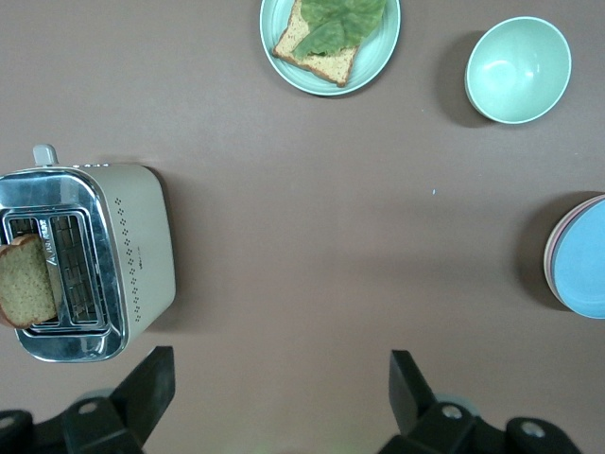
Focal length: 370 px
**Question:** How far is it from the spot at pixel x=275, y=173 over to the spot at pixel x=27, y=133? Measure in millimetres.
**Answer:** 409 millimetres

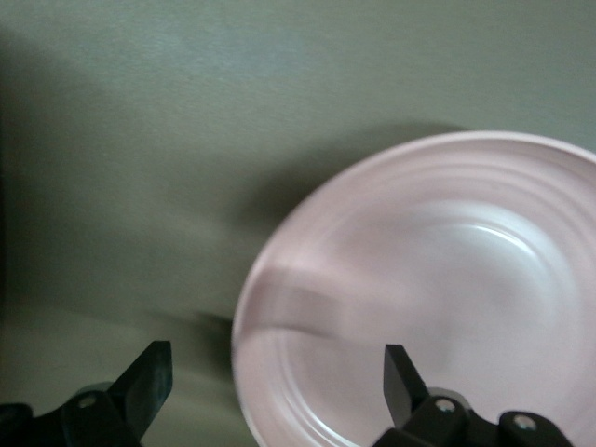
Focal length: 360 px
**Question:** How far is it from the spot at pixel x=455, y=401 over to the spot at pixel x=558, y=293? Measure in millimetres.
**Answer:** 100 millimetres

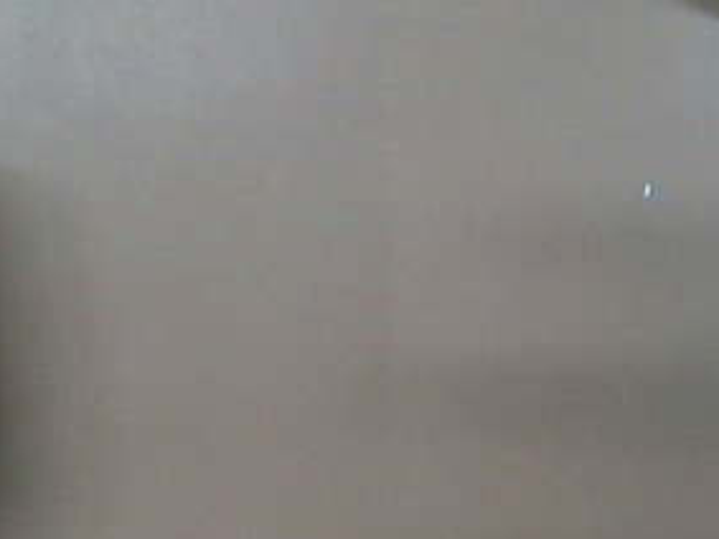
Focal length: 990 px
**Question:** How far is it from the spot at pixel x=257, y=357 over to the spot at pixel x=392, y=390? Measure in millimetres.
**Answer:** 86 millimetres

